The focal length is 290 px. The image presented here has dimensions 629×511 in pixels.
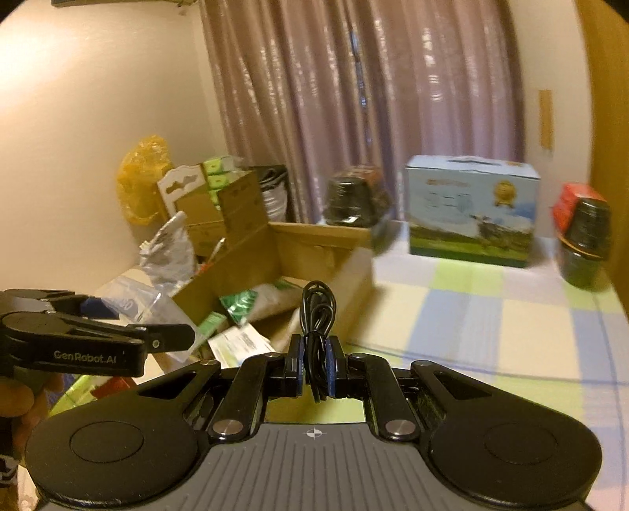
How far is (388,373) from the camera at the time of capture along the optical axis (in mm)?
82

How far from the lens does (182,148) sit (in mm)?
1670

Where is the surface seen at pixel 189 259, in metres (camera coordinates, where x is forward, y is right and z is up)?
(1.168, -0.524, 0.055)

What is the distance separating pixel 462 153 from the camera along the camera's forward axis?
4.075 feet

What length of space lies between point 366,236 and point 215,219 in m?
0.903

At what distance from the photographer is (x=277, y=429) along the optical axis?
5.7 cm

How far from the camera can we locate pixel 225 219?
1.196m

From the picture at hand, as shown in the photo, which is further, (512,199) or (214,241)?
(214,241)

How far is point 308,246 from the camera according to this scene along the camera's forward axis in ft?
1.789

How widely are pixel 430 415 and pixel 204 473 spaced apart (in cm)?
5.5

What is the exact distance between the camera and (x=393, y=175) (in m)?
1.466

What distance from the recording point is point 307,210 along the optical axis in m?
1.786

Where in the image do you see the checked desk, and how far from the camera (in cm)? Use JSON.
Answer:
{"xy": [491, 326], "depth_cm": 40.2}

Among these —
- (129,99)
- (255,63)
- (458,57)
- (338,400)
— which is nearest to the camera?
(338,400)

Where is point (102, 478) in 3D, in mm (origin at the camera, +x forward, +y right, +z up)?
(32, -38, -37)

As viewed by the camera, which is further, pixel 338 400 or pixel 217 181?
pixel 217 181

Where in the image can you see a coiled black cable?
(317,311)

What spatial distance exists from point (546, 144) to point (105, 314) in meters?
1.215

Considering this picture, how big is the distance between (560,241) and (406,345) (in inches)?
15.82
